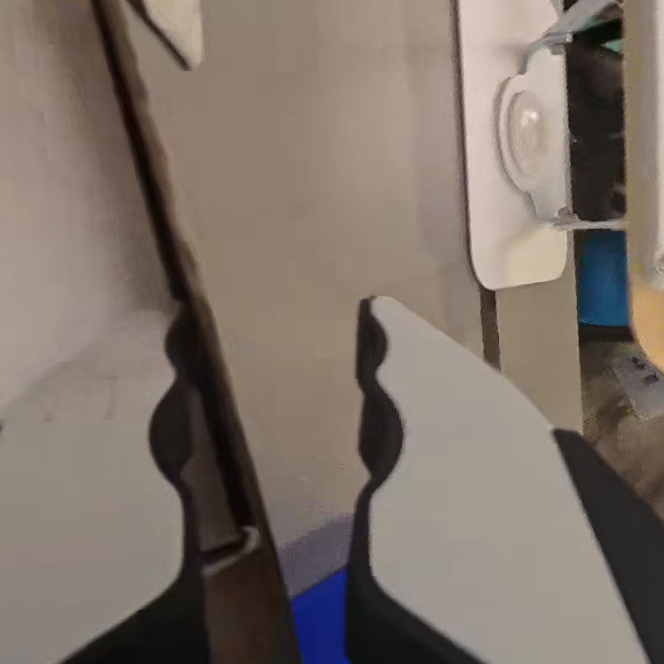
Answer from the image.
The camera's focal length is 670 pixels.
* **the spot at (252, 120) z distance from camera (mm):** 324
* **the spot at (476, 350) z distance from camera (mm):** 494
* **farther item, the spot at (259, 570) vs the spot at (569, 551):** spot at (259, 570)
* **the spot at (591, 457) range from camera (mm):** 91
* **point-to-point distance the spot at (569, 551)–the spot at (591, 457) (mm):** 18
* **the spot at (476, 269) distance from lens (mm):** 484
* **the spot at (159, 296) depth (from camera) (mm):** 140
